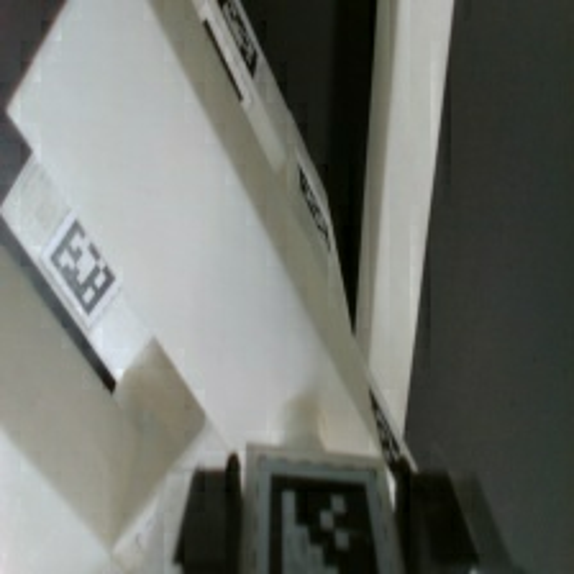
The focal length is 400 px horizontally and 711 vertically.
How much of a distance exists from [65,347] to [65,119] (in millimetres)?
60

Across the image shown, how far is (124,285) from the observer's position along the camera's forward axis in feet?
0.28

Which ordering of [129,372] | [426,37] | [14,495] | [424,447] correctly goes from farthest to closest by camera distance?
[424,447]
[129,372]
[426,37]
[14,495]

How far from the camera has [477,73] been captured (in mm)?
177

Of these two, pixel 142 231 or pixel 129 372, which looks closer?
pixel 142 231

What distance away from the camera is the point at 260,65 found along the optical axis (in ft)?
0.50

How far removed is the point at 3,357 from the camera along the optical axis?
103 millimetres

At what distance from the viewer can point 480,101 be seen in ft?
0.59

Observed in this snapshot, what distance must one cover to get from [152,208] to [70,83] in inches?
0.72

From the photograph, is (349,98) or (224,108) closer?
(224,108)

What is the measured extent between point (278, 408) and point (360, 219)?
11.1 centimetres

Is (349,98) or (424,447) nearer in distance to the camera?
(349,98)

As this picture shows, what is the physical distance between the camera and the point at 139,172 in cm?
7.8

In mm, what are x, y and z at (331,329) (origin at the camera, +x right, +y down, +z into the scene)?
(11, 7, 105)

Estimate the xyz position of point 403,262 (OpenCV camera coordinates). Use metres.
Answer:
(0.045, -0.004, 0.162)

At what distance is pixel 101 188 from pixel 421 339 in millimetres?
173

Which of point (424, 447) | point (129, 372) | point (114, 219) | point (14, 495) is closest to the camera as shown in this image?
point (114, 219)

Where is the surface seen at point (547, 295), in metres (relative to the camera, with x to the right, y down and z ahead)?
(0.131, 0.004, 0.207)

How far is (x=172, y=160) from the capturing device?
0.254 ft

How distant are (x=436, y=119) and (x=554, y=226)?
9.2 centimetres

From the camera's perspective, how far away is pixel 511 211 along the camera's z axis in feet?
0.64

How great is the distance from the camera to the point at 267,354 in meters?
0.09
